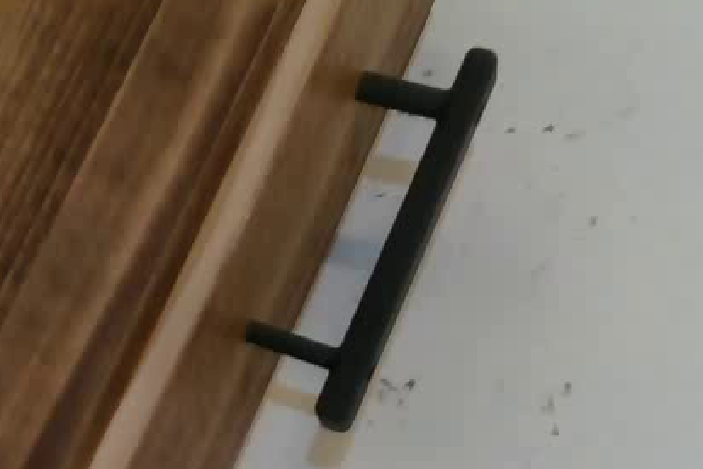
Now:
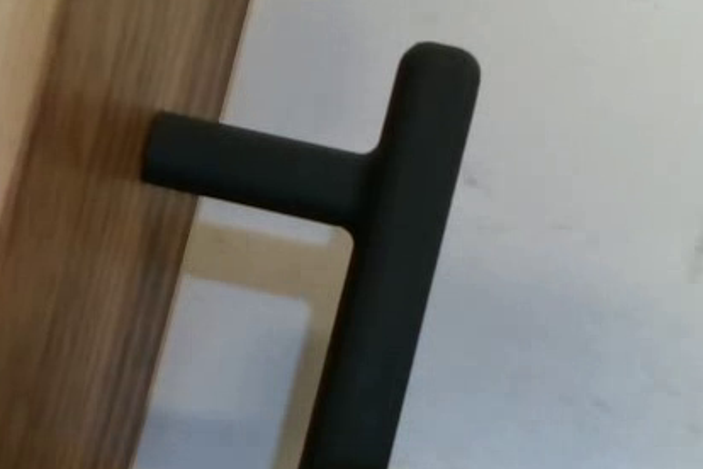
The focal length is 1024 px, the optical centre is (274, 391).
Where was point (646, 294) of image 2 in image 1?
out of view
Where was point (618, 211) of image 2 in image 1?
out of view
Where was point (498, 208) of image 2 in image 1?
out of view
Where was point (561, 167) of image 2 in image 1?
out of view
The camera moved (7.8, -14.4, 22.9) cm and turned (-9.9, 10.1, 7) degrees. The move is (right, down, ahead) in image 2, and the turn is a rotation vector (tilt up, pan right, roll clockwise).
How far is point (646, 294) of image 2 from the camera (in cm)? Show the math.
Same point in image 1: out of view, so can't triangulate
Estimated depth: about 24.1 cm
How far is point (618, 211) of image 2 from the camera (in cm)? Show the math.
Same point in image 1: out of view, so can't triangulate
Estimated depth: about 24.5 cm
